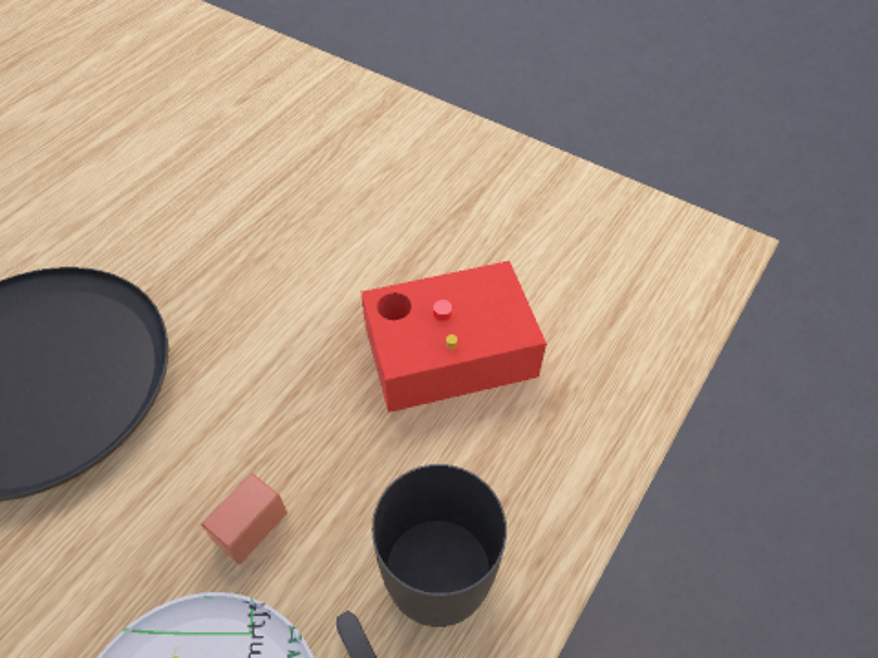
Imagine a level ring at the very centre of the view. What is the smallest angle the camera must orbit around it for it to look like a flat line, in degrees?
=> 54°
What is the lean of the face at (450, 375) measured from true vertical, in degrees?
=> 1°
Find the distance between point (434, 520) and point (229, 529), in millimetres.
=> 143 millimeters
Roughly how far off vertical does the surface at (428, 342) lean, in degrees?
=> 90°
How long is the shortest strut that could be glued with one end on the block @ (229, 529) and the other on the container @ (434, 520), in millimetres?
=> 78 millimeters
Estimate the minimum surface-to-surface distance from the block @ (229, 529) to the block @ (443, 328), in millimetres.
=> 110 millimeters
